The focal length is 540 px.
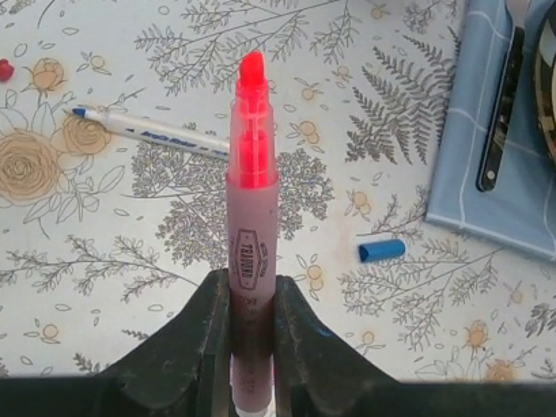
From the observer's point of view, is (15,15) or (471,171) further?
(471,171)

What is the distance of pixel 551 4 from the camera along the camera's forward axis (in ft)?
1.477

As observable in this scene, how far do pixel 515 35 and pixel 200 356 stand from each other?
1.405ft

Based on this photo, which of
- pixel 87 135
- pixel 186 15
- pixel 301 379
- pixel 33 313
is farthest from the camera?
pixel 186 15

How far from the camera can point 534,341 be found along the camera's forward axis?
407 mm

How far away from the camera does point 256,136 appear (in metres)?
0.101

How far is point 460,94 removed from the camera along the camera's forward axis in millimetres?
401

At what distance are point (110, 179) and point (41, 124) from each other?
0.049 meters

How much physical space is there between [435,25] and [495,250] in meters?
0.177

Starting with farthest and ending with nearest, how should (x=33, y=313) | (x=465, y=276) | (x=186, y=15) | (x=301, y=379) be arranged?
(x=465, y=276)
(x=186, y=15)
(x=33, y=313)
(x=301, y=379)

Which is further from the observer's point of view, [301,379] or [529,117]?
[529,117]

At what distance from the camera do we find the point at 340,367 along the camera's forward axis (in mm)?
82

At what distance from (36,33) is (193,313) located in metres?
0.262

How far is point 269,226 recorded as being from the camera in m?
0.114

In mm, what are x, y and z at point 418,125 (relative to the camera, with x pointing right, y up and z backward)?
(102, 60, -394)

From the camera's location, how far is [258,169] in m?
0.105

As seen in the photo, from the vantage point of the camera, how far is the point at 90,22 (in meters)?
0.317

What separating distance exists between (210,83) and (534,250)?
0.263 metres

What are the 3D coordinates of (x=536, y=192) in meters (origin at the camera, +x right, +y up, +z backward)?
(0.201, 0.013, -0.423)

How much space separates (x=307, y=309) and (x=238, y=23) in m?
0.281

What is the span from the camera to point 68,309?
0.290 m

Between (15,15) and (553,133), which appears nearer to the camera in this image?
(15,15)

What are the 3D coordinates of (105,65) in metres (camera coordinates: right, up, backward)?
(-0.103, 0.085, -0.317)
